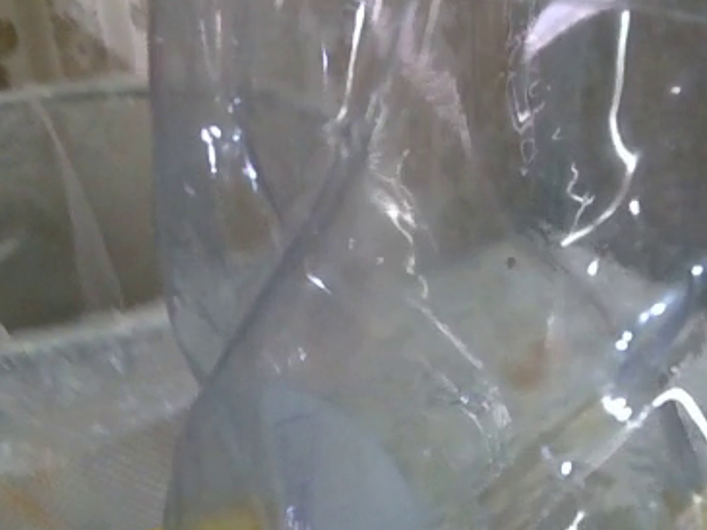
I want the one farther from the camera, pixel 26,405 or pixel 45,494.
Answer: I think pixel 45,494.
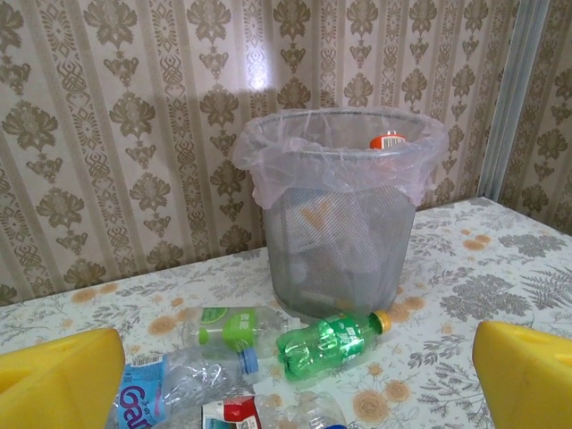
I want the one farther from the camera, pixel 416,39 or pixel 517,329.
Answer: I think pixel 416,39.
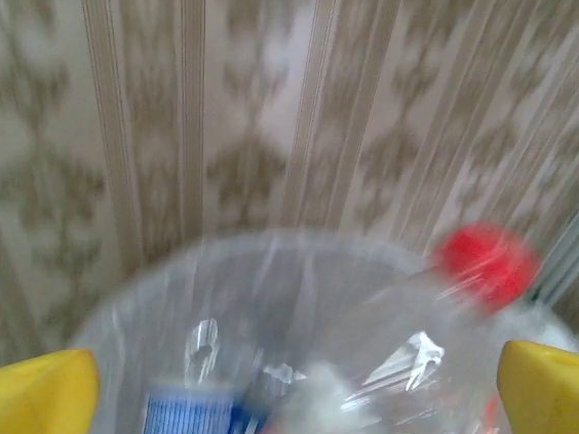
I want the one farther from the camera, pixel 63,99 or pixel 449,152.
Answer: I think pixel 449,152.
